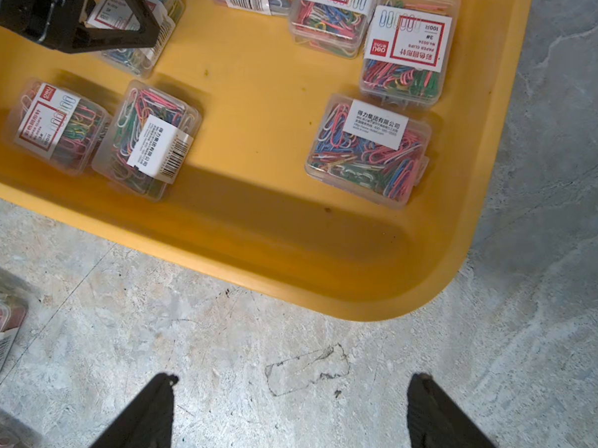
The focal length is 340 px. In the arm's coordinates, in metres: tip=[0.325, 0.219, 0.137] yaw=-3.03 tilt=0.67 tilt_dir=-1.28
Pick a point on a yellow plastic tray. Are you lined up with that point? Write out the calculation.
Yellow plastic tray: at (249, 223)
Spot straight below the gripper: (314, 326)
Gap right in the picture ≈ -0.045 m
Gap up in the picture ≈ 0.065 m
Picture right, in the arm's axes = (cos(yaw), sin(yaw)) = (cos(-3.03), sin(-3.03)) = (-0.994, -0.111)
Picture up, in the arm's axes = (-sin(yaw), cos(yaw)) = (0.111, -0.994)
Move = gap right × picture right + gap up × picture up = -0.045 × (-0.994, -0.111) + 0.065 × (0.111, -0.994) = (0.052, -0.060) m
Target = tip + move = (0.325, 0.219) + (0.052, -0.060) = (0.377, 0.159) m
Distance to move = √(0.052² + (-0.060)²) = 0.079 m
Lined up (within 0.02 m)? 0.079 ≥ 0.02, so no
